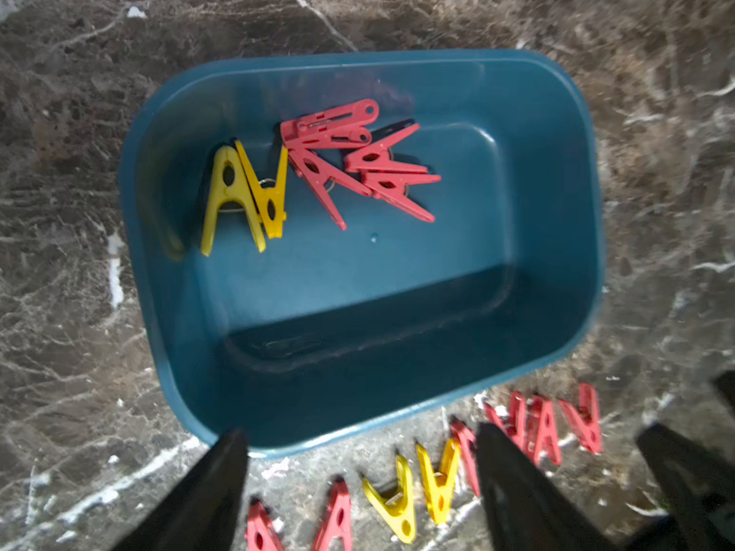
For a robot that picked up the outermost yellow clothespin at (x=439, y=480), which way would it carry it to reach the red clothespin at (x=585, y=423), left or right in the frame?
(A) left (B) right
B
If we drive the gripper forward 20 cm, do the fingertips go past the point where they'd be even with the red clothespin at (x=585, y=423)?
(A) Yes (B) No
A
